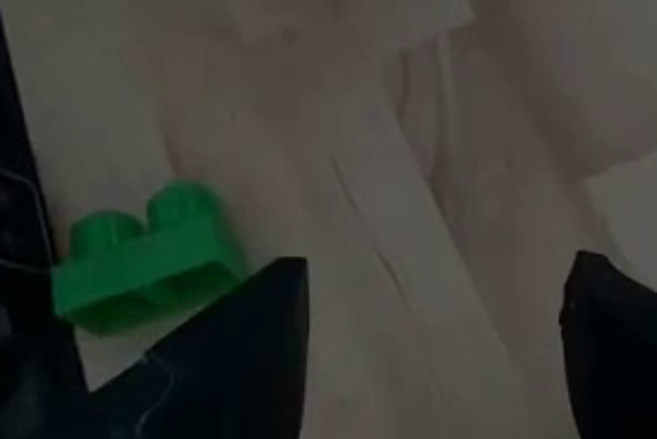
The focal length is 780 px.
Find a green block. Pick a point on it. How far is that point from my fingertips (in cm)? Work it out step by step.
Where the fingertips would meet: pixel (441, 286), depth ≈ 10.9 cm
Green block: pixel (142, 272), depth ≈ 27.2 cm
Ahead = object depth - fingertip depth = 27.2 - 10.9 = 16.3 cm
Right of the fingertips ≈ -8.8 cm
Down from the fingertips ≈ 2.3 cm
Total distance = √(ahead² + right² + down²) = √(16.3² + (-8.8)² + 2.3²) = 18.7 cm
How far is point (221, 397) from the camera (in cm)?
6.6
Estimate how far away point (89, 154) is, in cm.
32.9
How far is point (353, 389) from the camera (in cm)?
27.4
